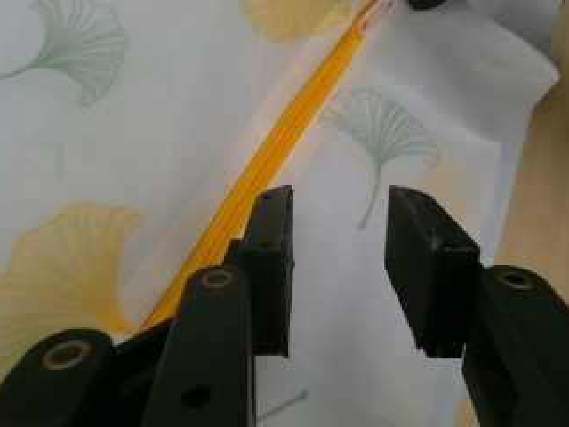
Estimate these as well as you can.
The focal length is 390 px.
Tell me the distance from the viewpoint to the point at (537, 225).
Estimated at 211 millimeters.
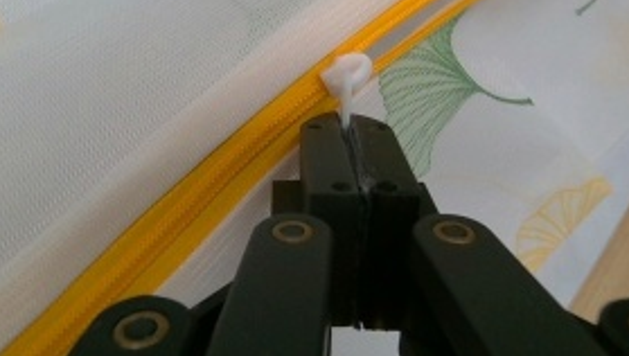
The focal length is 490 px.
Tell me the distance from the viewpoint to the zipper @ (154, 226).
Estimated at 102 millimeters.
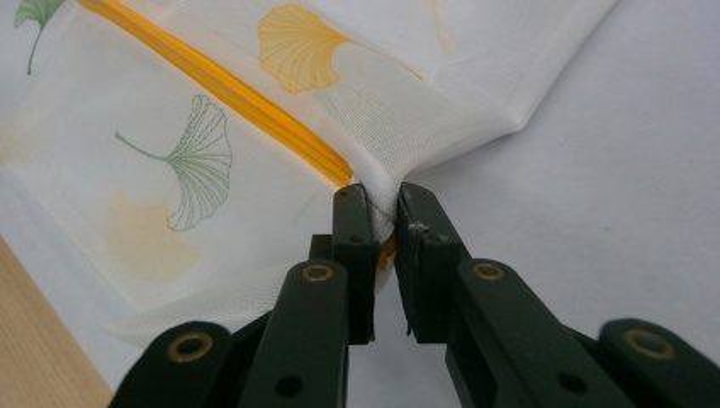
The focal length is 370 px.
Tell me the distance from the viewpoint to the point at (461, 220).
Estimated at 130 millimeters.
